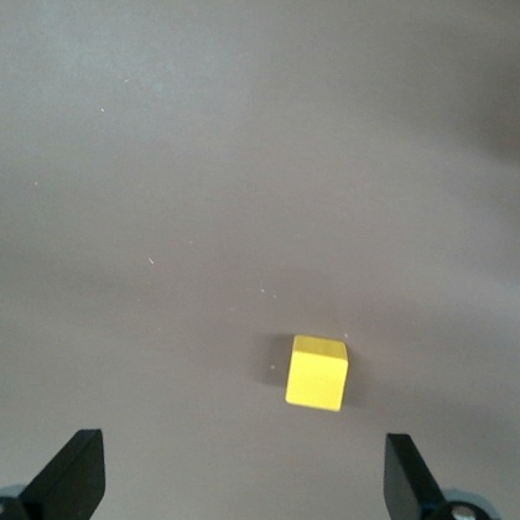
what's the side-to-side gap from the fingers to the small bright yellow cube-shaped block Right: 4.7 centimetres.
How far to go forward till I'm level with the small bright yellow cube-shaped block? 24.7 centimetres.
